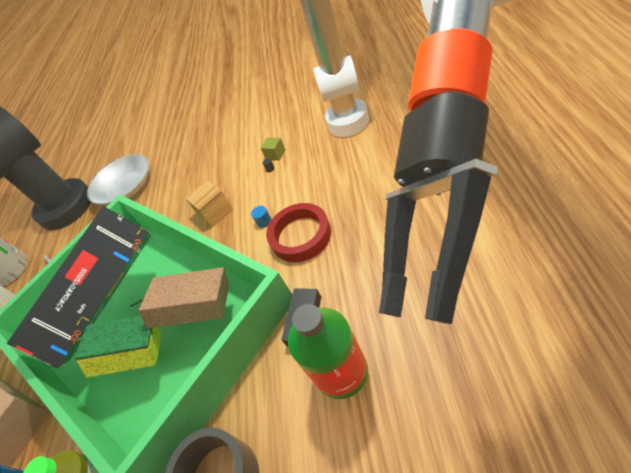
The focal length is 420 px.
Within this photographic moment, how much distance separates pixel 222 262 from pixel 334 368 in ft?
0.94

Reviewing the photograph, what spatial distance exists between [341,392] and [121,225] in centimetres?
38.2

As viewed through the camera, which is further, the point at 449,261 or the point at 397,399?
the point at 397,399

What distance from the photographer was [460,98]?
298 mm

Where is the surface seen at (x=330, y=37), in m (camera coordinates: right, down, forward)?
(0.024, -0.318, 0.678)

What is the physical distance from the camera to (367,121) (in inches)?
31.49

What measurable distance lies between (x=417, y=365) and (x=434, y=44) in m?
0.35

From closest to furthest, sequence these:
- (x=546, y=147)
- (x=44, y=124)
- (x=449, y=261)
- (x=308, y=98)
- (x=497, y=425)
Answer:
(x=449, y=261) → (x=497, y=425) → (x=546, y=147) → (x=308, y=98) → (x=44, y=124)

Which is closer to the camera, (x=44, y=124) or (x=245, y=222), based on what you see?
(x=245, y=222)

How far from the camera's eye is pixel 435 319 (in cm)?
26.8

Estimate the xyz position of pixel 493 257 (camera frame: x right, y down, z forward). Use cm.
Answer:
(23.5, 2.8, 56.8)

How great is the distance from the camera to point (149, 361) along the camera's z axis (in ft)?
1.81

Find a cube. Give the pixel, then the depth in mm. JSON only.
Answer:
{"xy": [209, 203], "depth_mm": 726}

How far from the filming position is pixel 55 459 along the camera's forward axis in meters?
0.46

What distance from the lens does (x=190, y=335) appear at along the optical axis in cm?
62.3

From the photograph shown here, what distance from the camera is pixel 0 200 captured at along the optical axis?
3.400 feet

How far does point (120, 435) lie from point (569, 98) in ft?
2.78

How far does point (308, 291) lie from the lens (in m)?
0.59
